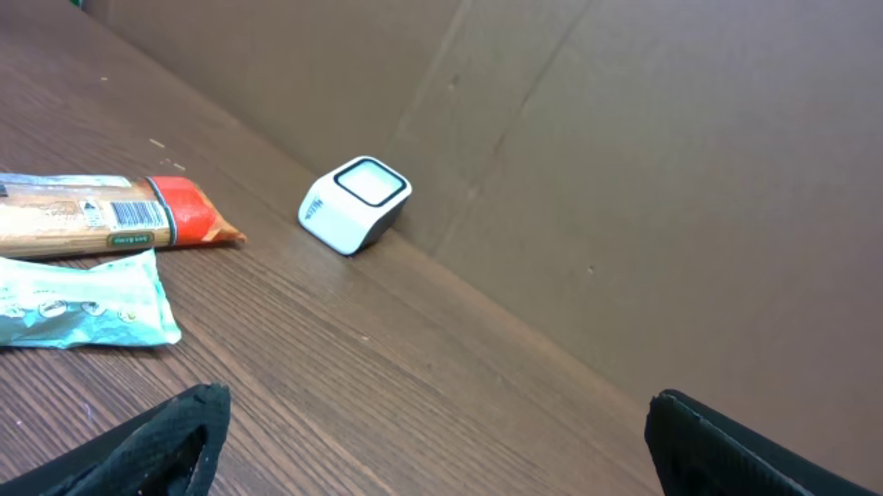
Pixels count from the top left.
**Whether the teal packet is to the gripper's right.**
No.

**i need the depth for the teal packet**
Roughly 259 millimeters.

